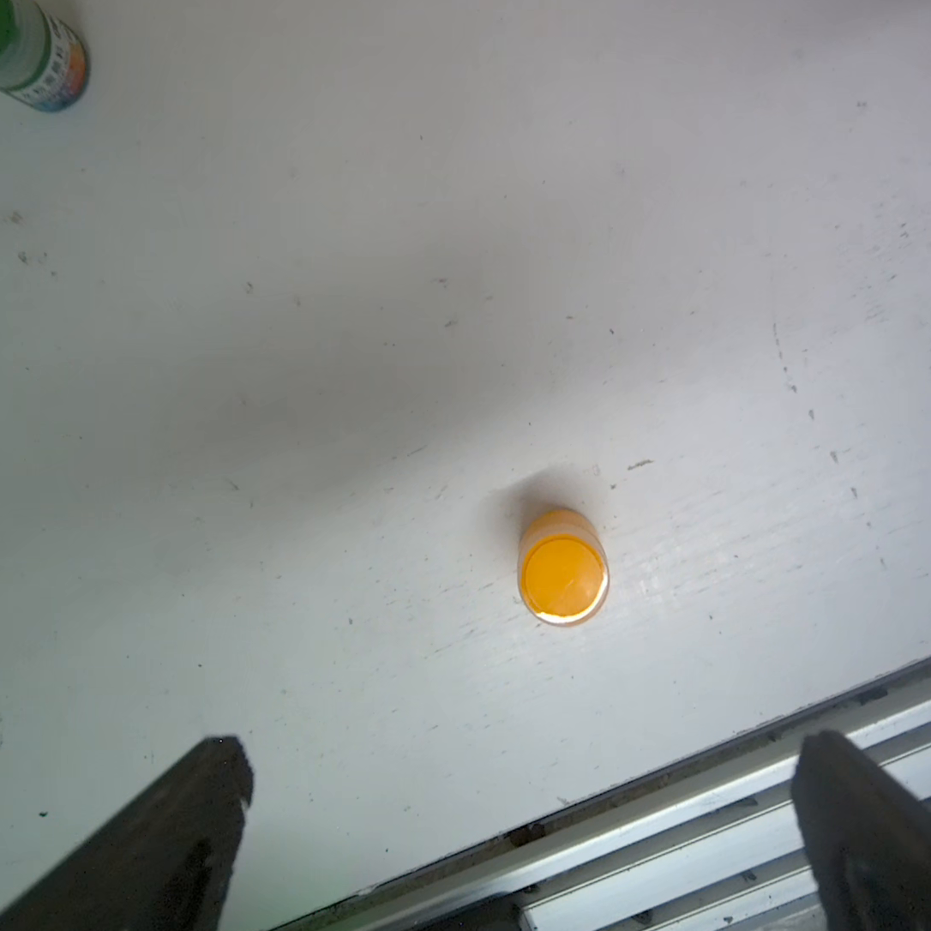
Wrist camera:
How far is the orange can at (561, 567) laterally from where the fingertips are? That's 1.3 centimetres right.
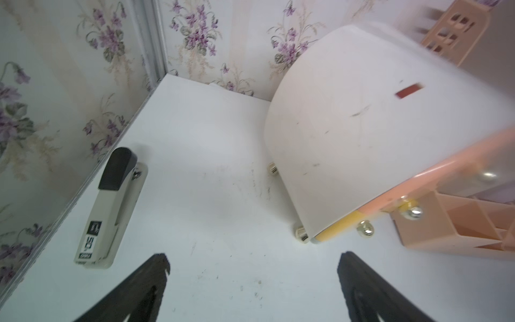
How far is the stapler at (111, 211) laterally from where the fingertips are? That's 18.8 centimetres left.
